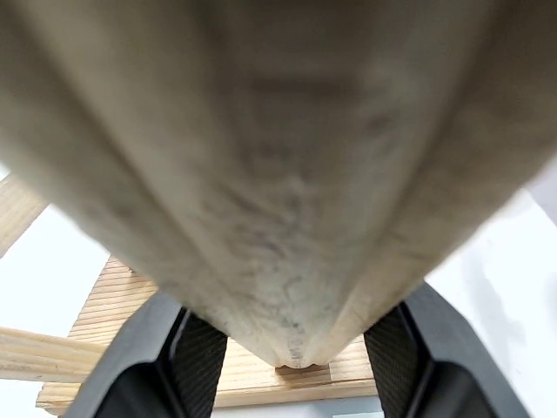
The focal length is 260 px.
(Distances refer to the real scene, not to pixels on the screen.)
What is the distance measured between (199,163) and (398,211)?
0.101 ft

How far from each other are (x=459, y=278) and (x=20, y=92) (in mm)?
260

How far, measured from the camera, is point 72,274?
0.913 feet

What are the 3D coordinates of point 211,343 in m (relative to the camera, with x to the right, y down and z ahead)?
(-0.021, 0.032, 0.073)

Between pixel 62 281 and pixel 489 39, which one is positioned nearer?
pixel 489 39

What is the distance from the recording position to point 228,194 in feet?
0.129

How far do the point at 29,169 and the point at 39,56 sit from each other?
0.016 meters

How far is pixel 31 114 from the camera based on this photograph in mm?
32

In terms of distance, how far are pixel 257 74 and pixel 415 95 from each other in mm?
18

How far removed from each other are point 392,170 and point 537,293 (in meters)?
0.246

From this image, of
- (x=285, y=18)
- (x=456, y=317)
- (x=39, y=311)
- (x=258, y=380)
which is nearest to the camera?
(x=285, y=18)

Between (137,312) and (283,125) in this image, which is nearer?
(283,125)

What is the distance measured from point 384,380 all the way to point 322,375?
0.258 feet

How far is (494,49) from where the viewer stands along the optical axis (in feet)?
0.092

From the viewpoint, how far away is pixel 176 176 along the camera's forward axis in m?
0.037

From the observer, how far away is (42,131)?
0.034 m

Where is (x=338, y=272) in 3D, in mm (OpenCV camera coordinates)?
(10, 9, 52)

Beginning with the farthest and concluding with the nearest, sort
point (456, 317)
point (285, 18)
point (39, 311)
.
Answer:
point (39, 311)
point (456, 317)
point (285, 18)

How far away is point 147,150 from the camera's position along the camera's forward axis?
1.39 inches

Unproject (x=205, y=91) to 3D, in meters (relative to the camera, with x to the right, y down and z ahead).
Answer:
(-0.009, -0.015, 0.030)

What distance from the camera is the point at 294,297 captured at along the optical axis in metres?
0.058

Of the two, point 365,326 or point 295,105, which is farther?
point 365,326

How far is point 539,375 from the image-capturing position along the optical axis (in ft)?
0.535
